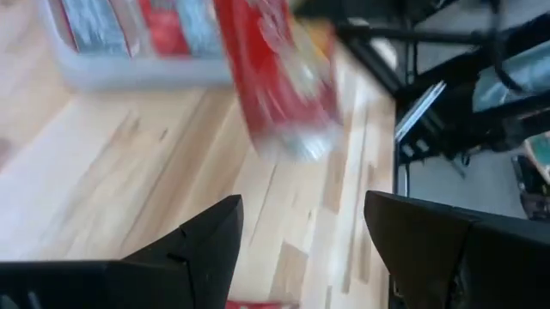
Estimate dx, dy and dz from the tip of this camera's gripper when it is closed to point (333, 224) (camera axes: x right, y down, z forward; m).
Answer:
(0.073, 0.080, 0.300)

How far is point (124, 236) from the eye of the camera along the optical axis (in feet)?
0.756

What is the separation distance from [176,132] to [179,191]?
0.203 feet

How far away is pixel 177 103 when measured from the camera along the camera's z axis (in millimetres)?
298

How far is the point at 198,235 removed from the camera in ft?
0.237

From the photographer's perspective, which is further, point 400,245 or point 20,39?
point 20,39

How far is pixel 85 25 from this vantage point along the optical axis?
0.196 m

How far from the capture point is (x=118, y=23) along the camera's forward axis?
21.2cm

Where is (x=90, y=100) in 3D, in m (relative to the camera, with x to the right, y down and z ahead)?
(-0.165, -0.050, 0.243)

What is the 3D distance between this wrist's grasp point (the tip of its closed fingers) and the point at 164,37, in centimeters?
20.5

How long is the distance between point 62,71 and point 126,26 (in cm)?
7.4

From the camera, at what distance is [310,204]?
0.390 metres

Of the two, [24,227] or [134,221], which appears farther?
[134,221]

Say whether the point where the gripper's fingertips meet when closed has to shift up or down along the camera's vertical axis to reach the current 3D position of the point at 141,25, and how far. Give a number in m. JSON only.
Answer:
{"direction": "up", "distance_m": 0.126}

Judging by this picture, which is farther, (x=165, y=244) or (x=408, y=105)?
(x=408, y=105)

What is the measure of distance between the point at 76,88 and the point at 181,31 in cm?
10.4

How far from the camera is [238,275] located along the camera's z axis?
28.7cm

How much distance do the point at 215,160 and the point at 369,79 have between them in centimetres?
47.4

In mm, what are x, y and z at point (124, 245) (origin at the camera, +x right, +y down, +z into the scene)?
(-127, 74, 229)

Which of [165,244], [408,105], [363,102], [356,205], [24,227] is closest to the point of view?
[165,244]

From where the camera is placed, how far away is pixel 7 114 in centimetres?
20.3

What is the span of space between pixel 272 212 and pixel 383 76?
1.584 feet

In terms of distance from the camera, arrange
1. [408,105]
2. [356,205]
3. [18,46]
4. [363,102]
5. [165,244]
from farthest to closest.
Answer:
1. [408,105]
2. [363,102]
3. [356,205]
4. [18,46]
5. [165,244]

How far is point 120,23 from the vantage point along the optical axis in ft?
0.700

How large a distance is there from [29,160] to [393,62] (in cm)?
75.3

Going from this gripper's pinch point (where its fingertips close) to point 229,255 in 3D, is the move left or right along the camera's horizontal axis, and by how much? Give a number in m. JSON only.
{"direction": "left", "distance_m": 0.026}

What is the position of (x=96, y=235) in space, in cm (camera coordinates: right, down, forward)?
(-14.3, 6.2, 21.9)
